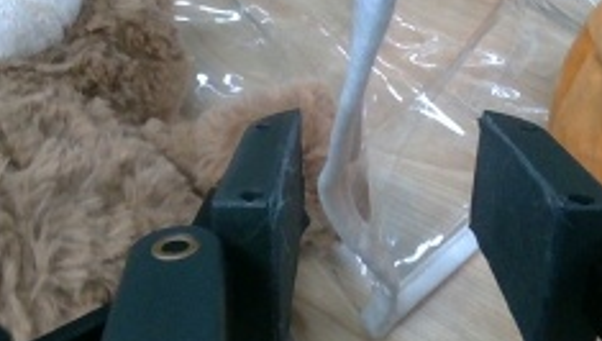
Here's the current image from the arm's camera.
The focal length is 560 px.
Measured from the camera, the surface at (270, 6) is 13 inches away.
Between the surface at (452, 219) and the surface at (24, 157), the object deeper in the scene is the surface at (452, 219).
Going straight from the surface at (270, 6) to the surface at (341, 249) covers 7 inches.
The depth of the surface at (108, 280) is 5 inches.
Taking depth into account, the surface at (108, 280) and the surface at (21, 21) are 4 inches apart.
